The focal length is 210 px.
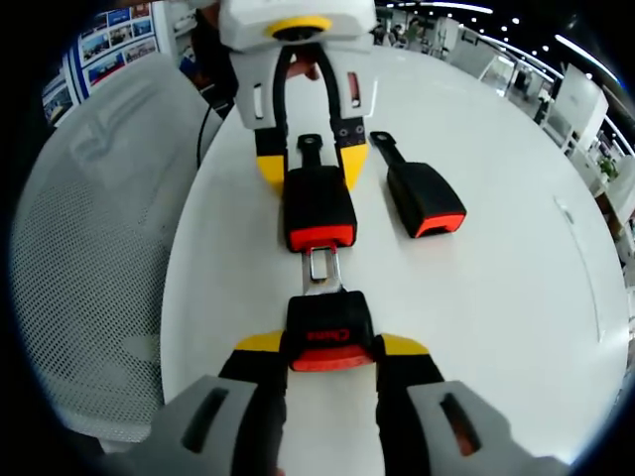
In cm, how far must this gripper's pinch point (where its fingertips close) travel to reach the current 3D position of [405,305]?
5.6

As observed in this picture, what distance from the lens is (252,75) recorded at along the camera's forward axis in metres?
0.098

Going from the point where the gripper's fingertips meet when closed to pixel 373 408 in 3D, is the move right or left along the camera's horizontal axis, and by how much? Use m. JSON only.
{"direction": "right", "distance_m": 0.027}

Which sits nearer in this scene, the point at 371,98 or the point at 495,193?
the point at 371,98

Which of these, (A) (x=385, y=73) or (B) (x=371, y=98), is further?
(A) (x=385, y=73)

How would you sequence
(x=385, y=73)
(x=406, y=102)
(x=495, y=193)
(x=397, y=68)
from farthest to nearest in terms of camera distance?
(x=397, y=68) > (x=385, y=73) > (x=406, y=102) > (x=495, y=193)

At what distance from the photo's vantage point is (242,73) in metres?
0.096

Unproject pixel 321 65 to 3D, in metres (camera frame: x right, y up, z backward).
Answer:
(-0.001, 0.119, -0.104)

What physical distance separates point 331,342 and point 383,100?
37.8cm

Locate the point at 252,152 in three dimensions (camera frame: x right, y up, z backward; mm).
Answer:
(-84, 107, -221)

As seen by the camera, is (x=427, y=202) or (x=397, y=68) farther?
(x=397, y=68)

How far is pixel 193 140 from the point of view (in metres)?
0.237

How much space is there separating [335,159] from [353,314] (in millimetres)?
161

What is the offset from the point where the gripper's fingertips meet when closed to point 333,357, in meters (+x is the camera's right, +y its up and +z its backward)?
(0.001, 0.000, 0.025)

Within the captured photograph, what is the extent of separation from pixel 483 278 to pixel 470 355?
0.218 feet

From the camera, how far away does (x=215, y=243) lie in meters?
0.161

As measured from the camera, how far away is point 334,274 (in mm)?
145

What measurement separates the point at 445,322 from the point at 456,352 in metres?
0.025

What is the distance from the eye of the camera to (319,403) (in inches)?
4.04

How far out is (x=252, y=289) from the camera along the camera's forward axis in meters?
0.141

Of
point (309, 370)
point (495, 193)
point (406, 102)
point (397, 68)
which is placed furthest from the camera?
point (397, 68)

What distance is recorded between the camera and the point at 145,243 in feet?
0.513

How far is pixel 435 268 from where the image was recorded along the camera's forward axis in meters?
0.146

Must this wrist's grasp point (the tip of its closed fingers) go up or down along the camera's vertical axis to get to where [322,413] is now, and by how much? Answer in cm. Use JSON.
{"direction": "down", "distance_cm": 4.4}

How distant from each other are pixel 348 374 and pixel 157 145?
306 millimetres

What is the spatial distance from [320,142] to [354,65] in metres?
0.123

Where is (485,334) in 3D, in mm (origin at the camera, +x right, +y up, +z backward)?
(126, -71, -116)
